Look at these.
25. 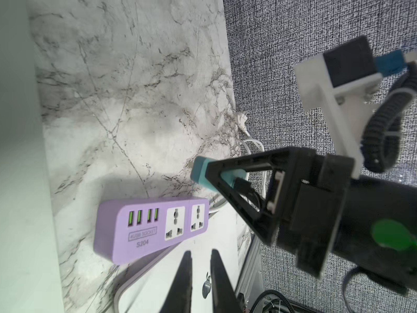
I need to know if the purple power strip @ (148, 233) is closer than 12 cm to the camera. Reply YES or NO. NO
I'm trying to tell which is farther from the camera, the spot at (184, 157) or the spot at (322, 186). spot at (184, 157)
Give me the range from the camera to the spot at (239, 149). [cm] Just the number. 47.5
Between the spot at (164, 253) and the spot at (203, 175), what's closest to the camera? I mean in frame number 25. spot at (203, 175)
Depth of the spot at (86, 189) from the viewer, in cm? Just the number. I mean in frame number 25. 14.1
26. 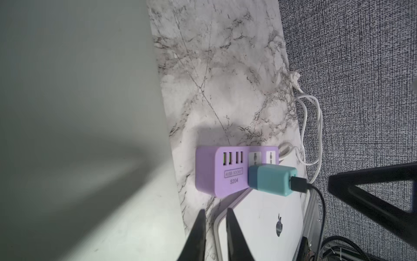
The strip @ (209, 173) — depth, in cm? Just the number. 14.4
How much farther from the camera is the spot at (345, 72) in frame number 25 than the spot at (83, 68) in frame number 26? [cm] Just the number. 5.5
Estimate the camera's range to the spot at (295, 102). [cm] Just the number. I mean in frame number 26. 41.8
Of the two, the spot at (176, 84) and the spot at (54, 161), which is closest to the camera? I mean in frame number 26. spot at (54, 161)
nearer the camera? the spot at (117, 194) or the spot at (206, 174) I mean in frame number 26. spot at (117, 194)
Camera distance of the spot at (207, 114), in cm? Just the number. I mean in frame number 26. 16.5
